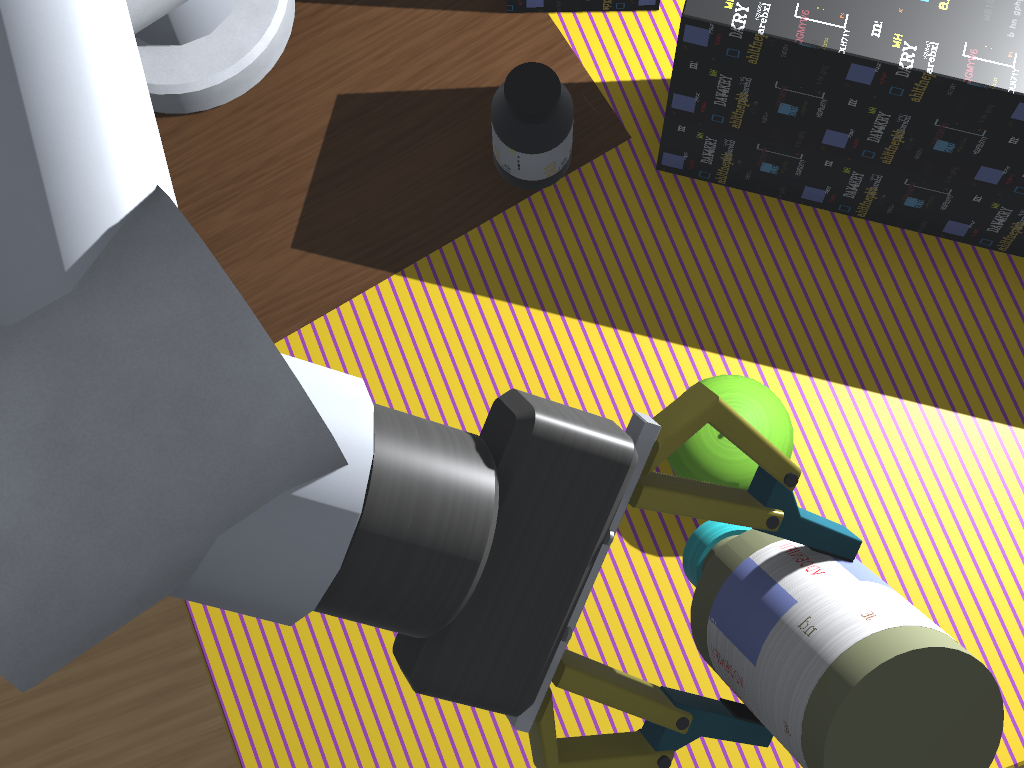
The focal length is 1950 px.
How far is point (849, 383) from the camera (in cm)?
107.1
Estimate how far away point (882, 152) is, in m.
1.003
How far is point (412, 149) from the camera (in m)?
1.109
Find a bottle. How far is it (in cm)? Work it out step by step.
Position in the image: (836, 657)
Endpoints: (771, 733), (891, 588)
Span in pixels = sqrt((891 - 771)^2 + (733 - 588)^2) = 188 px
Actual span: about 6.0 cm
Depth = focal length * actual span / span in pixels = 1950 * 6.0 / 188 = 62.2 cm
